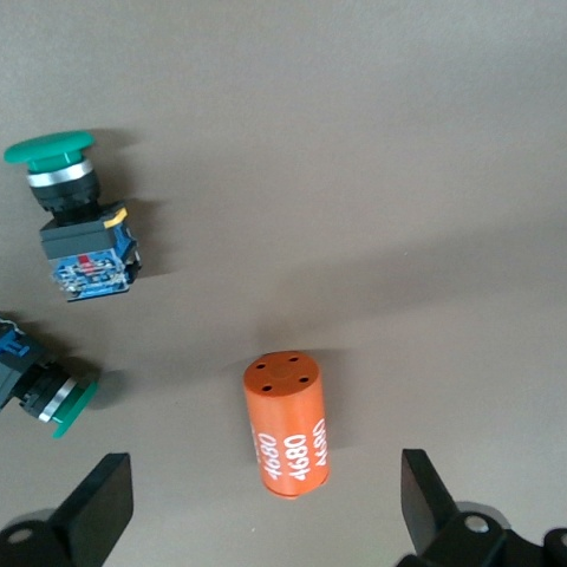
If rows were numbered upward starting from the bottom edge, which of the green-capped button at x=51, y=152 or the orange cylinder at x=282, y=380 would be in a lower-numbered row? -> the orange cylinder
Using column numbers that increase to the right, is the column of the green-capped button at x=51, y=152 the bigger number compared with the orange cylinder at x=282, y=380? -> no
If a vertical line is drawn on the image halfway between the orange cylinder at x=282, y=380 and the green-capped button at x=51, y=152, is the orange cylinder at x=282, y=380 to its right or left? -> right
